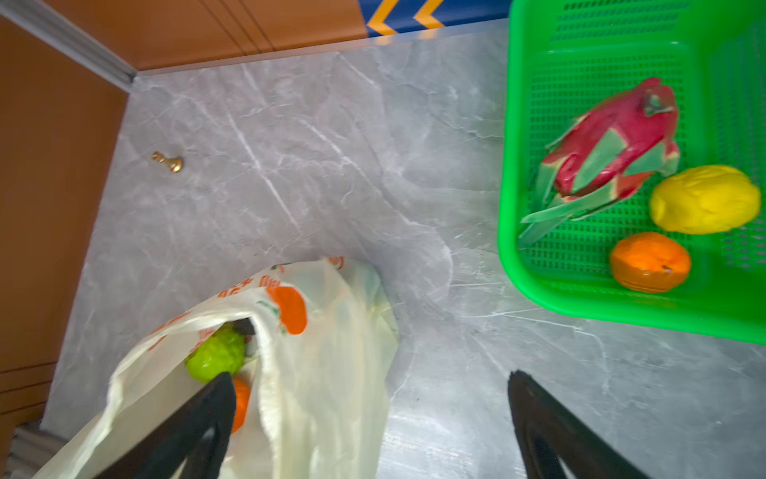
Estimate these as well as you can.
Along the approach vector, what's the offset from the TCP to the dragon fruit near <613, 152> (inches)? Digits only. 7.8
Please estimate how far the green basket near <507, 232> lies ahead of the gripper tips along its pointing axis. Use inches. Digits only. 7.1
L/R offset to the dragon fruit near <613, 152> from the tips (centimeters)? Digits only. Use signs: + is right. +23.1
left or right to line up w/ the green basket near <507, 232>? right
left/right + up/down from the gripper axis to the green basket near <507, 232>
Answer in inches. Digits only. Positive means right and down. +5.4, +1.4
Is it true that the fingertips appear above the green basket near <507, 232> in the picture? no
